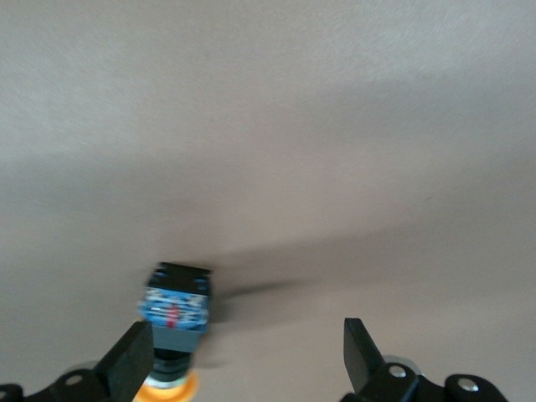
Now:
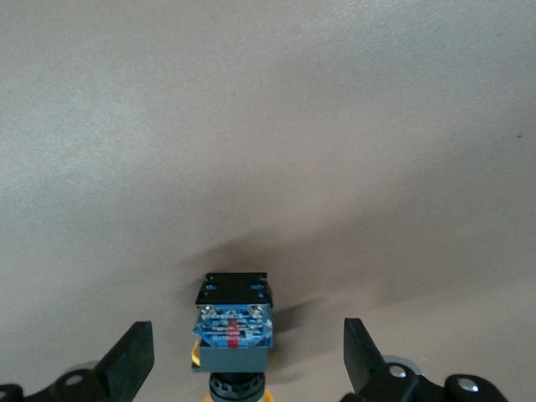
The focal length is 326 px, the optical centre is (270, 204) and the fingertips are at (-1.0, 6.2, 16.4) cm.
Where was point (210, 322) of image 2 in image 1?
[153, 303]
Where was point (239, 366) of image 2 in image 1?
[172, 345]
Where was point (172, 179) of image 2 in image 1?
[147, 178]
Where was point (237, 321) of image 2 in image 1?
[177, 306]
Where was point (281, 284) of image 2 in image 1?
[224, 282]
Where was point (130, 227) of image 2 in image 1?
[98, 210]
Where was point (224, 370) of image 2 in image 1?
[159, 346]
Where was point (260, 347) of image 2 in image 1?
[194, 332]
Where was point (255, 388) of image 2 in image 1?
[182, 365]
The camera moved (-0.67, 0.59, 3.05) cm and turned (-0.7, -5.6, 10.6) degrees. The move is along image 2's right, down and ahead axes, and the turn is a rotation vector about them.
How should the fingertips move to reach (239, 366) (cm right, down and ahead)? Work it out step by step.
In image 1: (172, 345)
Lens distortion: small
Without the rotation = (172, 345) rotated by (0.7, 5.6, -10.6) degrees = (232, 350)
Disparity in y = 350 - 366 = -16 px
Pixels from centre = 350 - 204 = 146 px
Depth = (focal length * move down - pixels from centre * move ahead) / disparity = (326 * 0.59 - 146 * 3.05) / (-16) = (192.34 - 445.3) / (-16) = -252.96 / (-16) = 15.8 cm
Right of the camera = (x - centre x) * depth / focal length = (239 - 270) * 15.8 / 326 = -1.5 cm
Down from the camera = (y - centre y) * depth / focal length = (366 - 204) * 15.8 / 326 = 7.9 cm
Offset = (right, down, depth) - fingertips = (-1.5, 7.9, 15.8) - (-1.0, 6.2, 16.4) = (-0.5, 1.7, -0.6) cm
Between the fingers? maybe
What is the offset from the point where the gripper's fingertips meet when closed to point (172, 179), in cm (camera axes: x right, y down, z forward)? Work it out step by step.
In image 1: (147, 178)
Lens distortion: small
Without the rotation = (147, 178) rotated by (0.7, 5.6, -10.6) degrees = (179, 194)
Disparity in y = 194 - 179 = 15 px
Pixels from centre = 194 - 204 = -10 px
Depth = (focal length * move down - pixels from centre * move ahead) / disparity = (326 * 0.59 - (-10) * 3.05) / 15 = (192.34 - (-30.5)) / 15 = 222.84 / 15 = 14.9 cm
Right of the camera = (x - centre x) * depth / focal length = (172 - 270) * 14.9 / 326 = -4.5 cm
Down from the camera = (y - centre y) * depth / focal length = (179 - 204) * 14.9 / 326 = -1.1 cm
Offset = (right, down, depth) - fingertips = (-4.5, -1.1, 14.9) - (-1.0, 6.2, 16.4) = (-3.5, -7.3, -1.5) cm
Between the fingers? no
